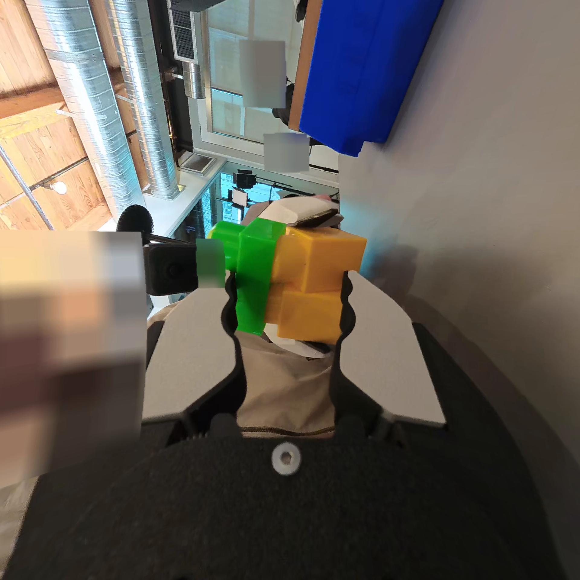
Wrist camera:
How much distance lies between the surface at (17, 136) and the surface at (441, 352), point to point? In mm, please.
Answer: 3665 millimetres
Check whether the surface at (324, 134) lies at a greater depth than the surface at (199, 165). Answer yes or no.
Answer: no
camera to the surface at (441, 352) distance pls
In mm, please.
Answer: 78 millimetres
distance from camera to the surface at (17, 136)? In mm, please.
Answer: 2253 millimetres
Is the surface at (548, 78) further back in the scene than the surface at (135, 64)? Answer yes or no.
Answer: no
